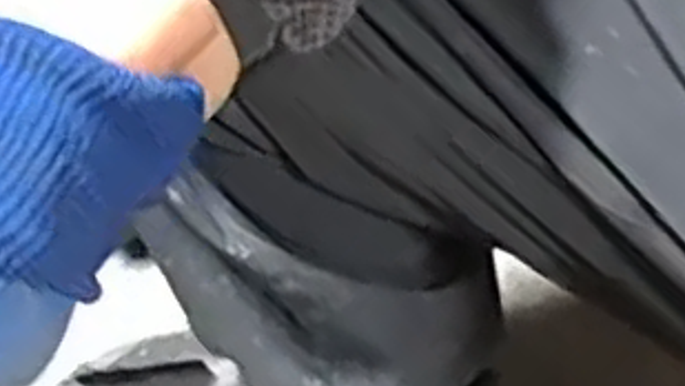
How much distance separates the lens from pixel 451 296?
1.859ft

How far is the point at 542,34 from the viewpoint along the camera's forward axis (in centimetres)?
36.3

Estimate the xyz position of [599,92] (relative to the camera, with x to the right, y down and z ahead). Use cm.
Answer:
(6.8, -2.7, 36.3)

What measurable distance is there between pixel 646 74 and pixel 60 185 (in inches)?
6.94

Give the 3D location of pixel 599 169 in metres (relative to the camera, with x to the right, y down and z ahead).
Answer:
(0.070, -0.006, 0.371)

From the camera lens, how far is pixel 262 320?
1.881 ft

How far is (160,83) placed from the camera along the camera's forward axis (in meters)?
0.267

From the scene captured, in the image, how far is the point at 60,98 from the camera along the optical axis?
0.250 metres

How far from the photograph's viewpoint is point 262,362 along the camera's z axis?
596mm

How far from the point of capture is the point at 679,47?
1.177 feet

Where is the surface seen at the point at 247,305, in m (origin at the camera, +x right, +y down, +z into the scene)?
(-0.042, 0.049, 0.571)

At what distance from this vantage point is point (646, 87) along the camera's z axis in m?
0.361

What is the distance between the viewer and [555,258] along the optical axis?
16.77 inches
